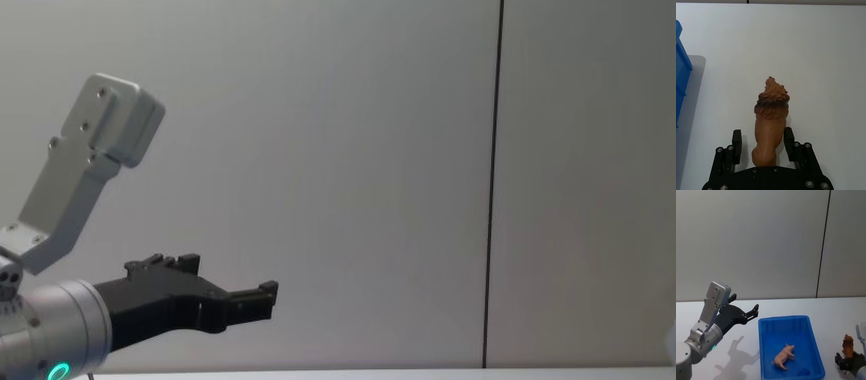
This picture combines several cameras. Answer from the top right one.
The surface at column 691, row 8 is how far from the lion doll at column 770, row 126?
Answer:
32.4 centimeters
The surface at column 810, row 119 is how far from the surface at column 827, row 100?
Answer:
4.1 centimeters
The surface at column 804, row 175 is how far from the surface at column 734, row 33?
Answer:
26.4 centimeters
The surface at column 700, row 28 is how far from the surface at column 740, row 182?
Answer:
29.1 centimeters
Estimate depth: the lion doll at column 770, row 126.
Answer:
14.4 centimeters
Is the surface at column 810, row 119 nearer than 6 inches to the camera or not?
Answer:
nope
